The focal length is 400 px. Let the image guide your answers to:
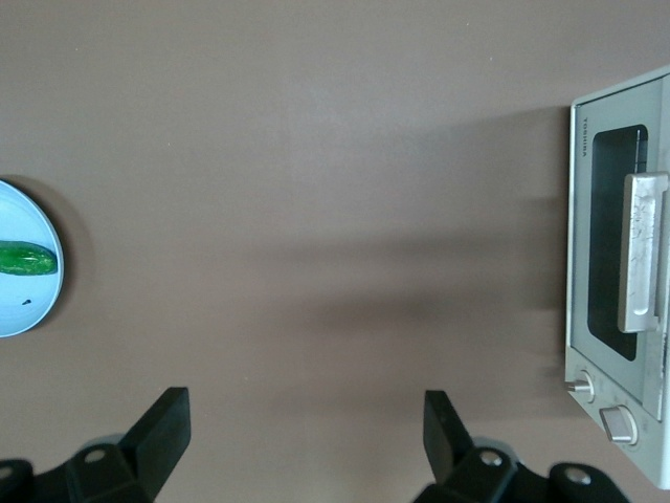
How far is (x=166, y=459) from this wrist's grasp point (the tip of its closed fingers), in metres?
0.06

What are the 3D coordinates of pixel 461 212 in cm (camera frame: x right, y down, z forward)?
(15.7, -5.2, 52.1)

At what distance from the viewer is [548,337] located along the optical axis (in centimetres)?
54.4

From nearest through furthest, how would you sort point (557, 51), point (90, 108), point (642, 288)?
1. point (642, 288)
2. point (557, 51)
3. point (90, 108)

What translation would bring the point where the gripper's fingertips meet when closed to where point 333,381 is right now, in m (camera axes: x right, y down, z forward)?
(0.001, 0.131, 0.419)

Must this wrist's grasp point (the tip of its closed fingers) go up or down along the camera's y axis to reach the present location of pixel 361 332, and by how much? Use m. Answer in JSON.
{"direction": "down", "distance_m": 0.058}

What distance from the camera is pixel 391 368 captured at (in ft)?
1.85

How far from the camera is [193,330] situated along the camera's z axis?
57.1 centimetres

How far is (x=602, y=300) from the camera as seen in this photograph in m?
0.43

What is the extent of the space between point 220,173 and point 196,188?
3.9cm

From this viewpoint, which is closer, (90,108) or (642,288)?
(642,288)

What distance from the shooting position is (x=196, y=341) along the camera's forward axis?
1.883 ft

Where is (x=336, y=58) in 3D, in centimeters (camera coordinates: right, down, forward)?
(-0.4, -24.0, 49.6)

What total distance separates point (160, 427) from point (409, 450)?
0.55 m

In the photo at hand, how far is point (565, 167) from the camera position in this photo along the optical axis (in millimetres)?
503

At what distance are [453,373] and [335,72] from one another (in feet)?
1.41

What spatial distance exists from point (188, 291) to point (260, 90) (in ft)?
0.94

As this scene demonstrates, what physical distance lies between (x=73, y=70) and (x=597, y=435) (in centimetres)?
86.6

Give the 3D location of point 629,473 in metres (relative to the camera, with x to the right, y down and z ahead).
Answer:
(0.416, 0.317, 0.574)

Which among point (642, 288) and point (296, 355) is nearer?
point (642, 288)

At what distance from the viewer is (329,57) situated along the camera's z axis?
49.7 cm

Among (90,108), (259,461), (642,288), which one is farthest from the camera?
(259,461)

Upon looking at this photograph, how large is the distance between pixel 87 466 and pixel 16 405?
701 mm

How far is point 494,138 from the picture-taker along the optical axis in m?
0.50

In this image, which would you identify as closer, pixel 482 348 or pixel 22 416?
pixel 482 348

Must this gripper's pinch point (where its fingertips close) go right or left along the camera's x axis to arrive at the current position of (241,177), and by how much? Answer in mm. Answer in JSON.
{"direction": "left", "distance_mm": 119}

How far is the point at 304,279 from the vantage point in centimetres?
54.9
